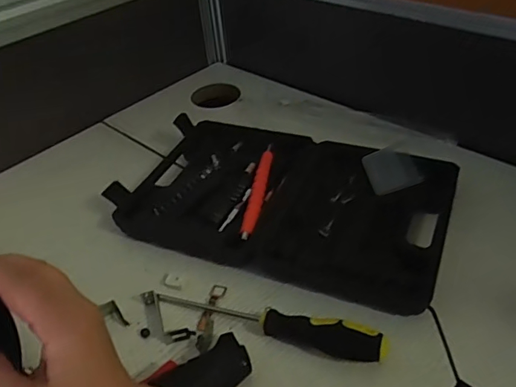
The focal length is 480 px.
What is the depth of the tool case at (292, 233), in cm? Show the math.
Opposite edges: (102, 190), (439, 263)
Real span parallel to the image plane ~ 38.9 cm
Span in the image = sqrt((439 - 102)**2 + (263 - 190)**2) = 345 px
Depth = focal length * real span / span in the image = 480 * 38.9 / 345 = 54.1 cm
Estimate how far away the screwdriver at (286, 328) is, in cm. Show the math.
Opposite edges: (156, 297), (387, 349)
Real span parallel to the image plane ~ 20.6 cm
Span in the image = sqrt((387 - 156)**2 + (349 - 297)**2) = 237 px
Depth = focal length * real span / span in the image = 480 * 20.6 / 237 = 41.7 cm
